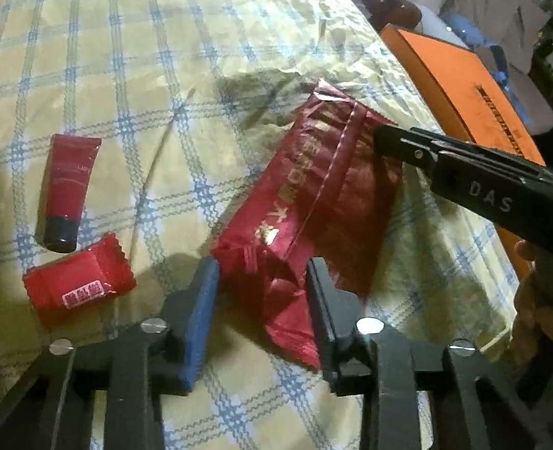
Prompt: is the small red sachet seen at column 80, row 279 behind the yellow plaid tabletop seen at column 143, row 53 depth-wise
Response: no

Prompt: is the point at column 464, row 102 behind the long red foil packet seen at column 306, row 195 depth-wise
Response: yes

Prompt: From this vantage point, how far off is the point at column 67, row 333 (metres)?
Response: From the viewpoint of this photo, the point at column 67, row 333 is 0.099 m away.

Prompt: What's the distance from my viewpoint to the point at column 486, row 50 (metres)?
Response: In this image, the depth of the point at column 486, row 50 is roughly 0.848 m.

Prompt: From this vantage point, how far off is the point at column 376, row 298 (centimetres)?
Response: In this image, the depth of the point at column 376, row 298 is roughly 15.7 cm.

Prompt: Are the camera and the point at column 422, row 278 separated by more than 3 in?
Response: yes

